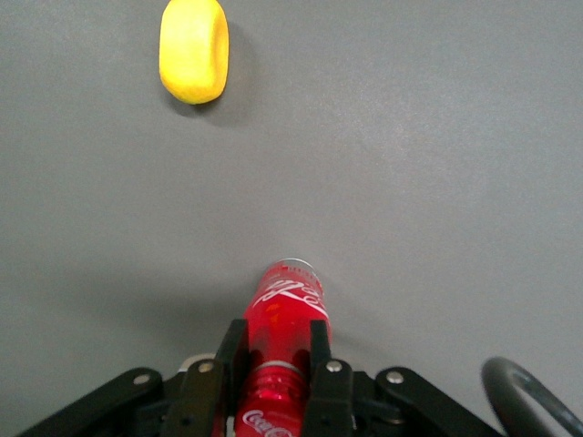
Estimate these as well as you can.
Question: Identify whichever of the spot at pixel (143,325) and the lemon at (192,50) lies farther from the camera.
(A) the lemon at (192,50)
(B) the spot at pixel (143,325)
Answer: B

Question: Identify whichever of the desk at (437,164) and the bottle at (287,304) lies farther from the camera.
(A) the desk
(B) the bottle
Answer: A

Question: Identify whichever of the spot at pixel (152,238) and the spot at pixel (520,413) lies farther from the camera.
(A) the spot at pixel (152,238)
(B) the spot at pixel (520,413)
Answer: A

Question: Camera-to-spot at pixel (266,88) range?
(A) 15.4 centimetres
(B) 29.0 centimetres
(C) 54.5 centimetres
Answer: B

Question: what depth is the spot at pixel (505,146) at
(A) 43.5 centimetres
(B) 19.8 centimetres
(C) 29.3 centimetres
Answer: C

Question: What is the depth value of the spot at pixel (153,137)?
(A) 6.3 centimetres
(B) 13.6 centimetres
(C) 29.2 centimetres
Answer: C

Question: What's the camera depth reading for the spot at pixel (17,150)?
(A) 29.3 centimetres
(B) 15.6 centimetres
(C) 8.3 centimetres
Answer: A

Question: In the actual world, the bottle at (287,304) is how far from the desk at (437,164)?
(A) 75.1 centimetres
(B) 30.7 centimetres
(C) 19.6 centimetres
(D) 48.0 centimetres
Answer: C

